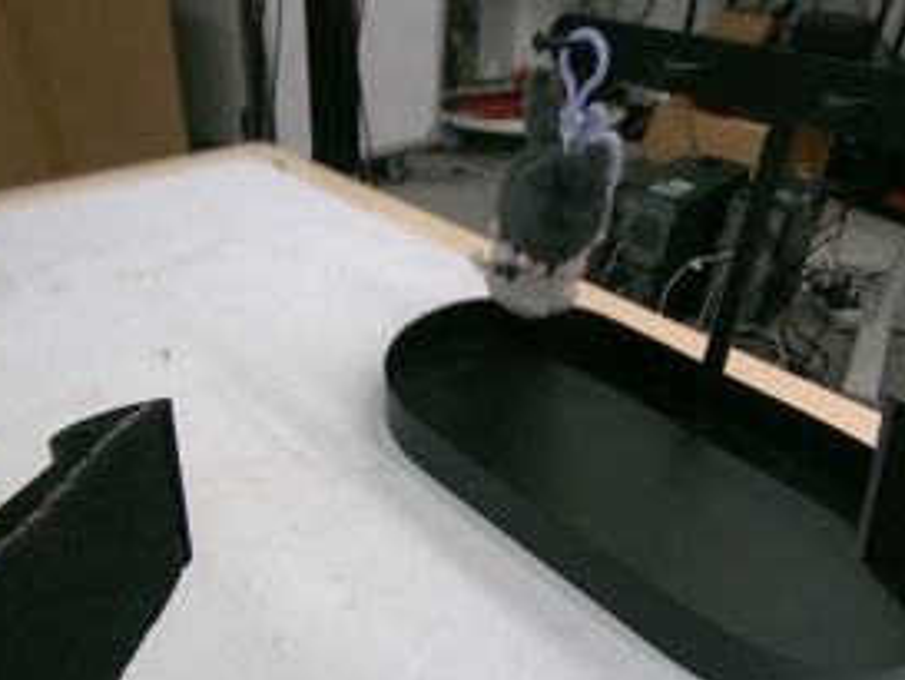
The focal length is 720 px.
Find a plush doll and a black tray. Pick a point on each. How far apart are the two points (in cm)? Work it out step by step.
Plush doll: at (565, 174), depth ≈ 36.0 cm
Black tray: at (691, 515), depth ≈ 34.3 cm
Gap across the image ≈ 17.7 cm
Depth gap = 36.0 - 34.3 = 1.7 cm
Straight-line distance = √(gap across the image² + depth gap²) = √(17.7² + 1.7²) = 17.8 cm
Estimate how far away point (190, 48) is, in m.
2.248
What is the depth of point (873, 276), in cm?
204.7
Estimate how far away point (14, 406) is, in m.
0.388
